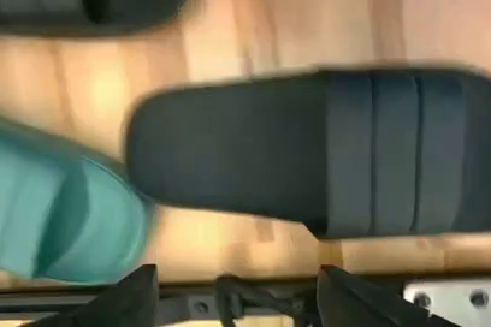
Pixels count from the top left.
The black slide @ x=379, y=152 lies at roughly 18.5 centimetres from the camera.
Relative to the jaws, the side-to-side position of the black slide @ x=379, y=152 is 6.9 centimetres right.
